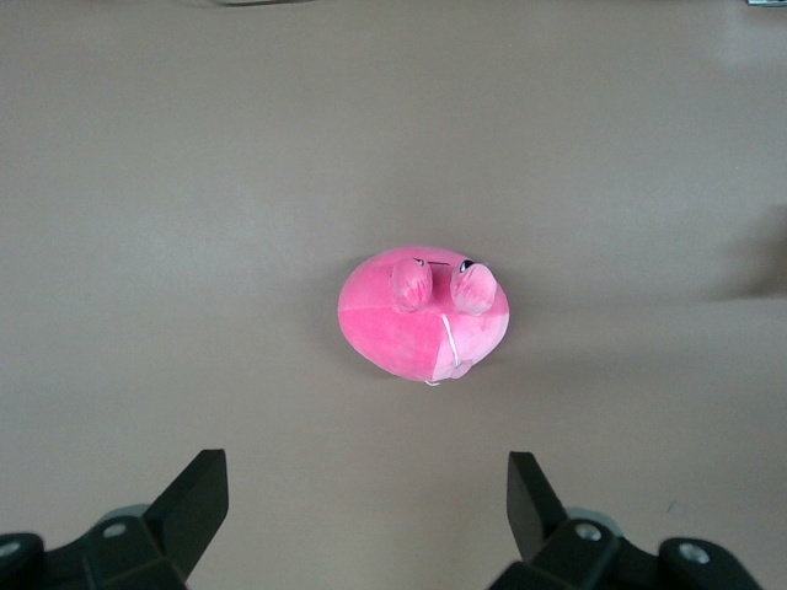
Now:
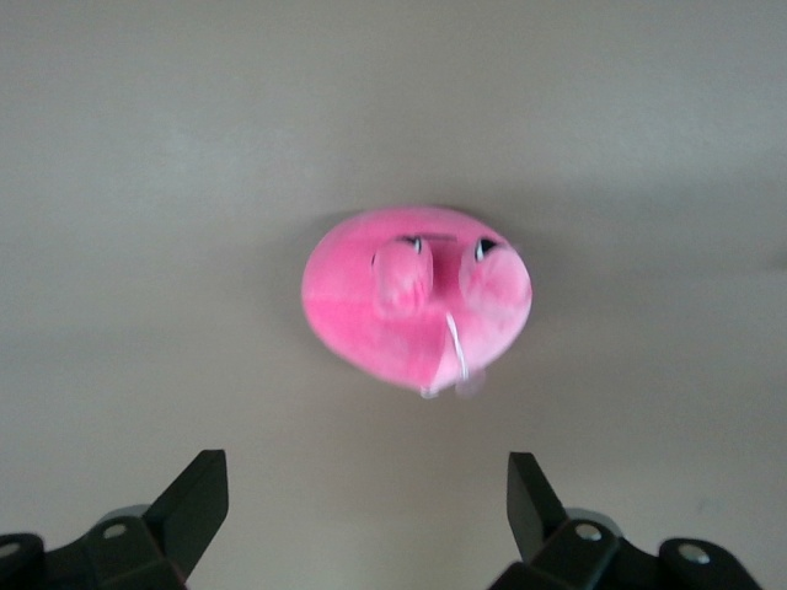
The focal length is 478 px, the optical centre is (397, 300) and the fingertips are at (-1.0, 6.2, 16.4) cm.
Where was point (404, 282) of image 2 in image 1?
[412, 282]
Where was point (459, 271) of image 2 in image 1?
[450, 284]
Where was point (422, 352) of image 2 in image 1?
[425, 344]
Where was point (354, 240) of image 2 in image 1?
[378, 266]
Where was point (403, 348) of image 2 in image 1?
[412, 342]
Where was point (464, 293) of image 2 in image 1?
[453, 298]
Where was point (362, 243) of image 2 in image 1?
[383, 267]
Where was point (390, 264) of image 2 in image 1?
[402, 270]
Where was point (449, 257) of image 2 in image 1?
[443, 276]
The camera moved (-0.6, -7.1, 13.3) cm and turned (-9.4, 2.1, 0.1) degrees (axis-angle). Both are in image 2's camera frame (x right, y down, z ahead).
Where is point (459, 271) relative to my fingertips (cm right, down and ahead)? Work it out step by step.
Match in image 1: (450, 284)
Lens distortion: small
Corrected for the turn = (450, 284) rotated by (9.4, -2.1, -0.1) degrees = (433, 204)
Shift in y = 204 - 271 = -67 px
Pixels from centre = 204 - 300 = -96 px
Depth = (focal length · move down - pixels from centre · move ahead) / shift = (478 · (-7.1) - (-96) · 13.3) / (-67) = (-3393.8 - (-1276.8)) / (-67) = -2117 / (-67) = 31.6 cm
Right of the camera = (x - centre x) · depth / focal length = (459 - 397) · 31.6 / 478 = 4.1 cm
Down from the camera = (y - centre y) · depth / focal length = (271 - 300) · 31.6 / 478 = -1.9 cm
Offset = (right, down, depth) - fingertips = (4.1, -1.9, 31.6) - (-1.0, 6.2, 16.4) = (5.1, -8.1, 15.2) cm
Between the fingers? no
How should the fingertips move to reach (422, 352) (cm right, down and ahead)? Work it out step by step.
Match in image 1: (425, 344)
Lens distortion: small
Corrected for the turn = (425, 344) rotated by (9.4, -2.1, -0.1) degrees = (407, 265)
Shift in y = 265 - 352 = -87 px
Pixels from centre = 265 - 300 = -35 px
Depth = (focal length · move down - pixels from centre · move ahead) / shift = (478 · (-7.1) - (-35) · 13.3) / (-87) = (-3393.8 - (-465.5)) / (-87) = -2928.3 / (-87) = 33.7 cm
Right of the camera = (x - centre x) · depth / focal length = (422 - 397) · 33.7 / 478 = 1.8 cm
Down from the camera = (y - centre y) · depth / focal length = (352 - 300) · 33.7 / 478 = 3.7 cm
Offset = (right, down, depth) - fingertips = (1.8, 3.7, 33.7) - (-1.0, 6.2, 16.4) = (2.8, -2.5, 17.3) cm
Between the fingers? no
